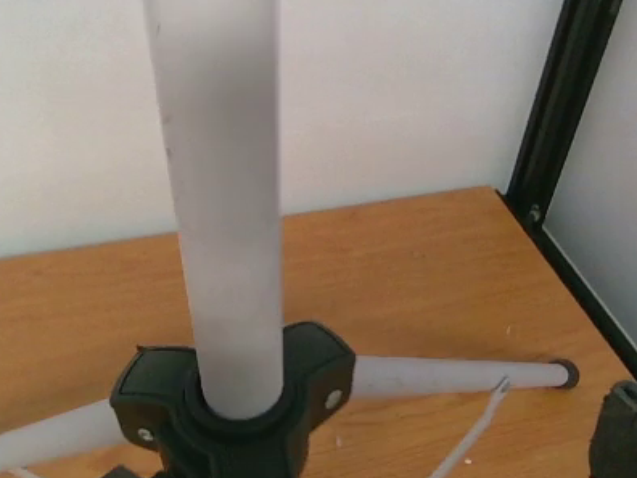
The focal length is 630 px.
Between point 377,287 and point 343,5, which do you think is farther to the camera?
point 377,287

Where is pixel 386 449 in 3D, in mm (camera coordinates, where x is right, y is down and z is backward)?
(41, 127, -397)

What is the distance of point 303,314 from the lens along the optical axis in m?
0.469

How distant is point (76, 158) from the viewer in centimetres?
46.1

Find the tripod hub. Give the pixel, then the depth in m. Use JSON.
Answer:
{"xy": [237, 428], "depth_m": 0.144}

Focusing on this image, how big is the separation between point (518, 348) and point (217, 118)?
0.406 meters

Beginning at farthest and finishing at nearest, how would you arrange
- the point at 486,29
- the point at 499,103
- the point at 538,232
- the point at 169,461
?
the point at 538,232
the point at 499,103
the point at 486,29
the point at 169,461

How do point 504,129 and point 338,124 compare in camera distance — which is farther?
point 504,129

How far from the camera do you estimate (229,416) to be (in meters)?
0.145

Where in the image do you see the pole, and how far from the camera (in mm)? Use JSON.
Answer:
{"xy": [213, 123], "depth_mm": 93}

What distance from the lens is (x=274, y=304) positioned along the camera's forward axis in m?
0.128

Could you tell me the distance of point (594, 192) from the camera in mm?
537

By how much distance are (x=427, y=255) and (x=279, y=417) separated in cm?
38.5

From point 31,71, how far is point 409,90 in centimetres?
28.3

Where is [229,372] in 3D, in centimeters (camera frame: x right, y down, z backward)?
(-1.9, 2.8, -13.5)

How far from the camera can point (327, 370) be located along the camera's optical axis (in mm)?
165

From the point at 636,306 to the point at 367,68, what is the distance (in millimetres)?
280

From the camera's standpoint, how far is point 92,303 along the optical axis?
468 millimetres

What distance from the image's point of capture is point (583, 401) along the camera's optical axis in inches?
16.80
